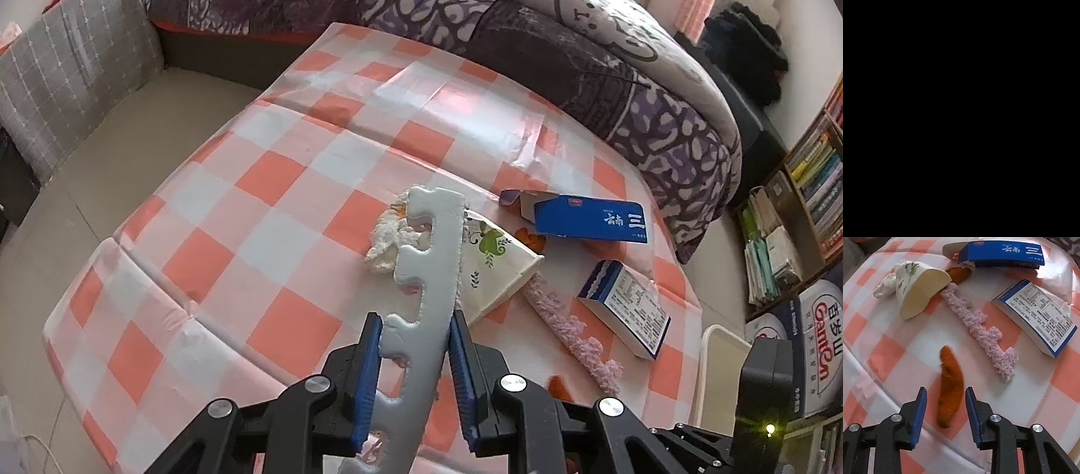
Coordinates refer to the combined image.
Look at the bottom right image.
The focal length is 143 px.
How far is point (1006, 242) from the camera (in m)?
0.132
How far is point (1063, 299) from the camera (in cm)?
14.3
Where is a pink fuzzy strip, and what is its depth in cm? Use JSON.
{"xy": [979, 326], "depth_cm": 15.8}
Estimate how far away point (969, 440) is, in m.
0.134
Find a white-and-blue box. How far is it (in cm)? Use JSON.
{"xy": [1037, 314], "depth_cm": 13.2}
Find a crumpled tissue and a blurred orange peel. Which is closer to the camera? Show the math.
Crumpled tissue: pixel (884, 284), depth ≈ 20.3 cm
Blurred orange peel: pixel (949, 372), depth ≈ 15.3 cm
Compare the depths: 15.3 < 20.3
Closer to the camera: blurred orange peel
